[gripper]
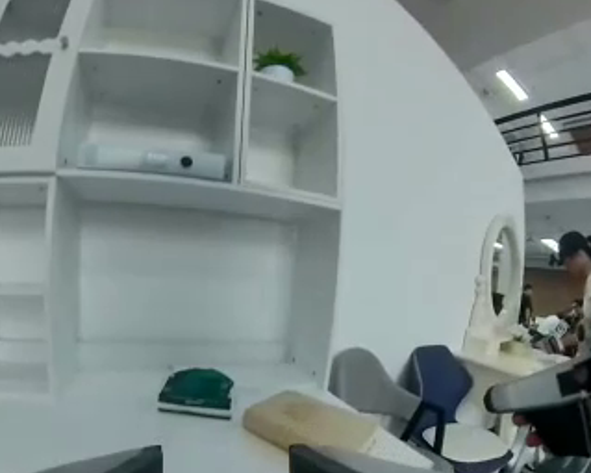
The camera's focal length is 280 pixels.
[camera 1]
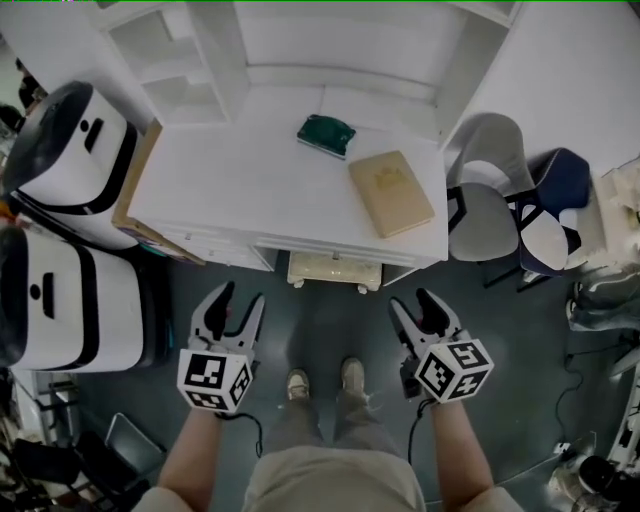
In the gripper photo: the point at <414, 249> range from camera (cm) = 127.2
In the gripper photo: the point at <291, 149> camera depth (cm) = 102.1
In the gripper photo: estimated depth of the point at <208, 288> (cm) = 83.7
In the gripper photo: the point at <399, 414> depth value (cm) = 103.8
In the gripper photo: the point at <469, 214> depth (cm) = 154.7
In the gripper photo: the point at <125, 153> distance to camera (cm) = 53.7
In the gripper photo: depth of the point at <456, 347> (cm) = 145.5
